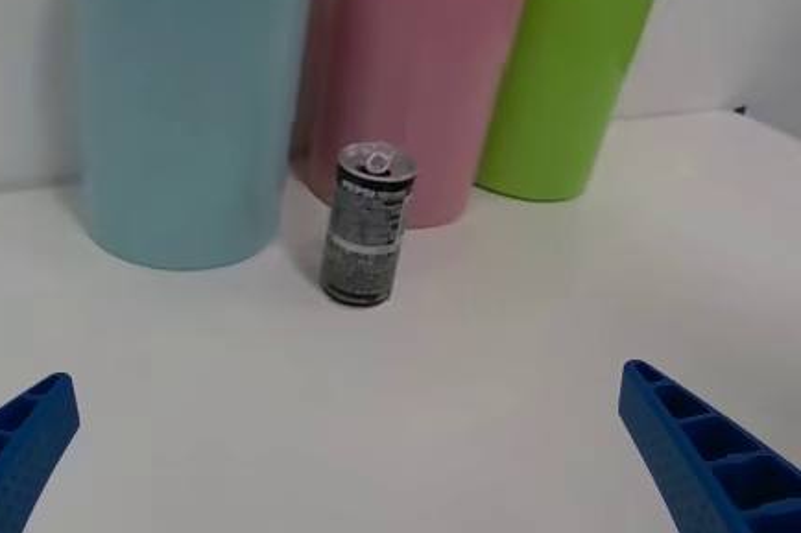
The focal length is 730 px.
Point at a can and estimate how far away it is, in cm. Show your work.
Position in the image: (368, 222)
Endpoints: (353, 307), (381, 143)
Size in pixels = √((381 − 353)² + (307 − 143)²) = 166 px
Real size ≈ 11.3 cm
Distance = focal length × real size / size in pixels = 730 × 11.3 / 166 = 49.7 cm
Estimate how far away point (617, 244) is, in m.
0.63
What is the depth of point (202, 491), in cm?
33.9
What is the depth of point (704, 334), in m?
0.51
